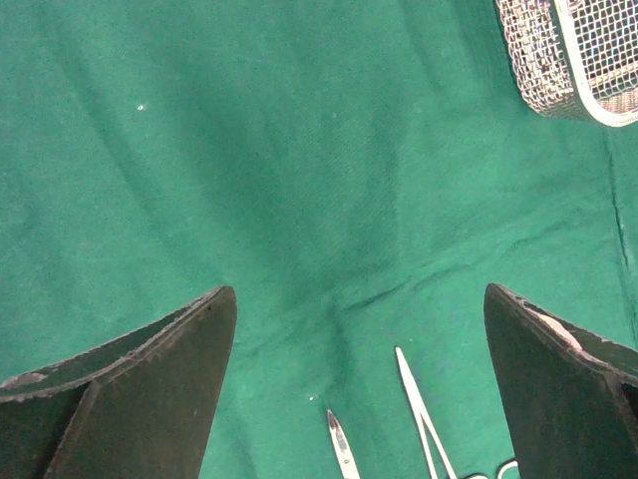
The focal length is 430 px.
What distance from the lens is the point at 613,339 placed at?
31.5cm

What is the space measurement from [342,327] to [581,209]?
0.191m

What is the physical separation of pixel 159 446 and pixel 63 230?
8.19 inches

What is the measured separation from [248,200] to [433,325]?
152mm

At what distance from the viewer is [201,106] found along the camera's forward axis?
0.844 ft

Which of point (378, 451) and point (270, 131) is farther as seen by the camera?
point (378, 451)

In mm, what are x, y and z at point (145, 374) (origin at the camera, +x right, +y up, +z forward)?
(-35, -27, 90)

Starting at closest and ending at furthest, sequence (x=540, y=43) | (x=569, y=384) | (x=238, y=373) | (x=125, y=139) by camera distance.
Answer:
1. (x=569, y=384)
2. (x=540, y=43)
3. (x=125, y=139)
4. (x=238, y=373)

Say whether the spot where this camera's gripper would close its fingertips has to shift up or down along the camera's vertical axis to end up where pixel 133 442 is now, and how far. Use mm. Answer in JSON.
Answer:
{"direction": "down", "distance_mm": 20}

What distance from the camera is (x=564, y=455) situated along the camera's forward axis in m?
0.084

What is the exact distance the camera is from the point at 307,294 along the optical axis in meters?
0.285

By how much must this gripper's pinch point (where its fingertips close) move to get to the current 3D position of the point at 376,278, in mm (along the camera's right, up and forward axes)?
(25, -7, 139)

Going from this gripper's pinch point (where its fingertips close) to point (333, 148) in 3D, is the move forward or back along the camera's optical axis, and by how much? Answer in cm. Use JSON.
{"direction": "forward", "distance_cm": 12.0}

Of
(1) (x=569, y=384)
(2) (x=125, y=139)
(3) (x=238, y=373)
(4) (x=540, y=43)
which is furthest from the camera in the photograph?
(3) (x=238, y=373)

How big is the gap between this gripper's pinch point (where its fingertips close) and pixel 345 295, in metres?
0.140

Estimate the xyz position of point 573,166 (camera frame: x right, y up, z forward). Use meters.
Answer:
(0.179, 0.052, 0.285)

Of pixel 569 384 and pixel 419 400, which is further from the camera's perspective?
pixel 419 400

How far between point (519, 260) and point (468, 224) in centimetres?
5.0

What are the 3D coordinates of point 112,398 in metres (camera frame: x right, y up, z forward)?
(-0.036, -0.028, 0.079)

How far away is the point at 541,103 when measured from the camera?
0.252m

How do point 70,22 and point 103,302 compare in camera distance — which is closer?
point 70,22

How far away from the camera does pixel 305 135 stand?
0.871ft

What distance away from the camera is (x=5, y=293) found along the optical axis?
268mm

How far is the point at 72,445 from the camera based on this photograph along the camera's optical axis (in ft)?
0.227

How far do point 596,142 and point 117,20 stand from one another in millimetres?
310

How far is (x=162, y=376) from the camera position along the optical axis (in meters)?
0.098

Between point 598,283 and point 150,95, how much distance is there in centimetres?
33.1
